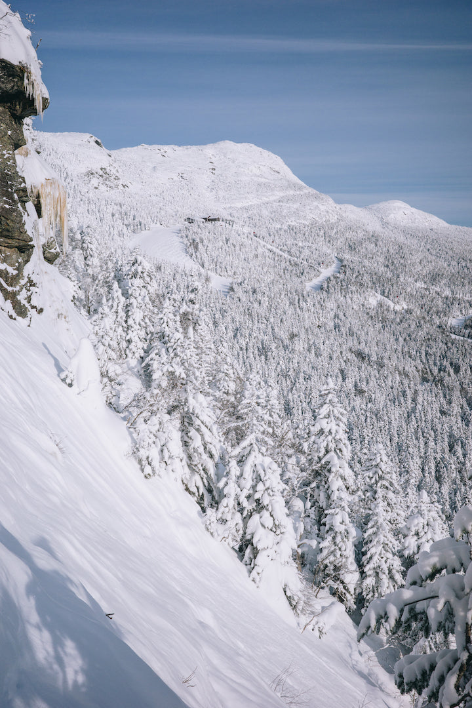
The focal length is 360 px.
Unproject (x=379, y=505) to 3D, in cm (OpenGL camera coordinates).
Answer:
(859, -906, -2170)

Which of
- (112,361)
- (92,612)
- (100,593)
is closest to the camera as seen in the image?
(92,612)

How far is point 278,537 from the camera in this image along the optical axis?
15.5m

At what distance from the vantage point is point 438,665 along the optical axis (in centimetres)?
334

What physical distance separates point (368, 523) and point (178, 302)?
3586cm

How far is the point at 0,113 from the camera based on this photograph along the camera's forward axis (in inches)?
543

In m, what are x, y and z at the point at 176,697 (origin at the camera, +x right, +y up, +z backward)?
(-0.57, -3.31, -3.49)

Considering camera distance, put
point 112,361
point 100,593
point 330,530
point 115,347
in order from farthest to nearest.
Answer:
point 115,347
point 112,361
point 330,530
point 100,593

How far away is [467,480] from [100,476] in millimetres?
9115

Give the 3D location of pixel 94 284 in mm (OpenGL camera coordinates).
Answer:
(-17566, 8681, -45000)

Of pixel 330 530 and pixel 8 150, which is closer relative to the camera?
pixel 8 150

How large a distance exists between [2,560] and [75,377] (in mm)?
10272

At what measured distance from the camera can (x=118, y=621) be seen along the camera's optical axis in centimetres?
419

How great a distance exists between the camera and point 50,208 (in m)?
16.7

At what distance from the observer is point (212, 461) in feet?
61.9

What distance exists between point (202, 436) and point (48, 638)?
51.4 ft

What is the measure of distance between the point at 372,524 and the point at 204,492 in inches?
428

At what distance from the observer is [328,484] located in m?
19.7

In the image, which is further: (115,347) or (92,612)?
(115,347)

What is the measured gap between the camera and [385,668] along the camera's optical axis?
55.0 feet

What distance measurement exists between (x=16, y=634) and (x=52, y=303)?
17.5m

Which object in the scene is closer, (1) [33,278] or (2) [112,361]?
(1) [33,278]

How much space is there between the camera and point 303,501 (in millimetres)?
27734
